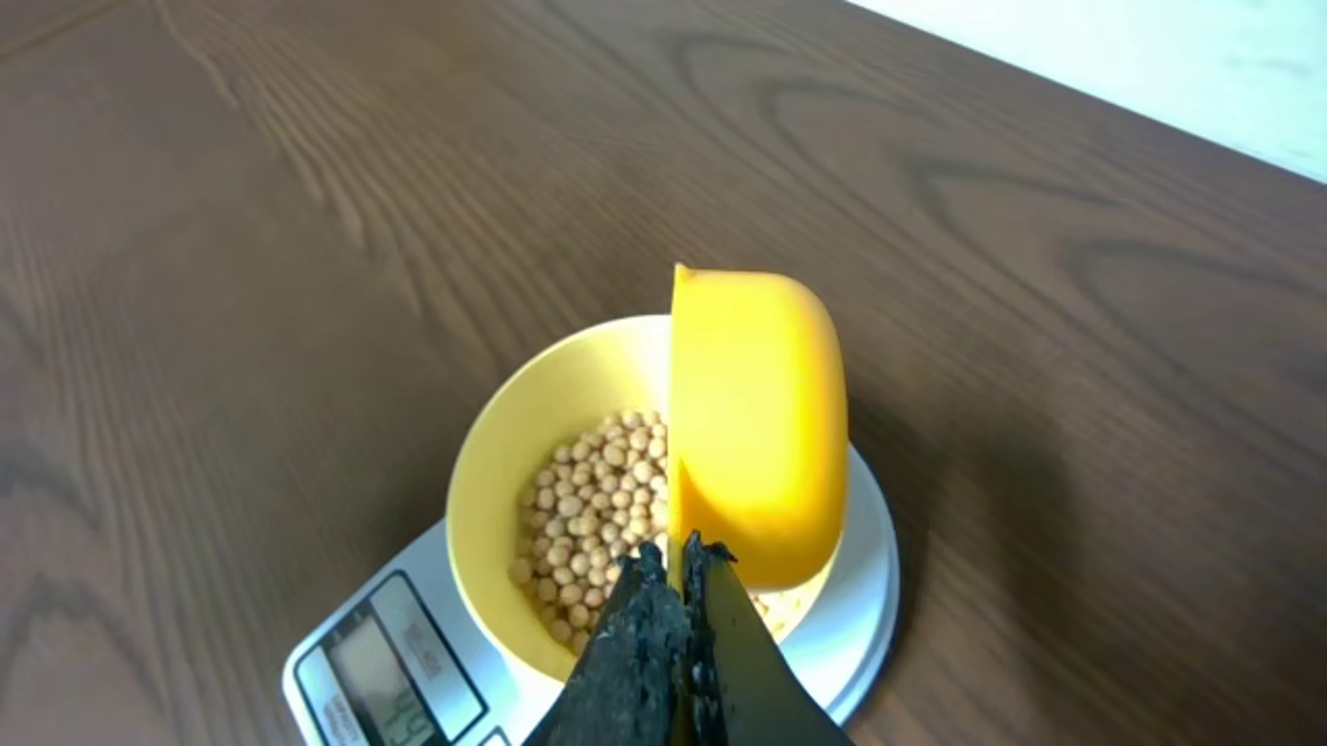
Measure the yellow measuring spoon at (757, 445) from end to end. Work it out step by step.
Real span ~ 5.7 cm
Opposite edges: (757, 272), (757, 591)
Span in pixels = 591 - 272 = 319 px
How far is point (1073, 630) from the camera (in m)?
0.232
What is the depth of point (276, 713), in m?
0.262
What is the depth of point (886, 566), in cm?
21.8
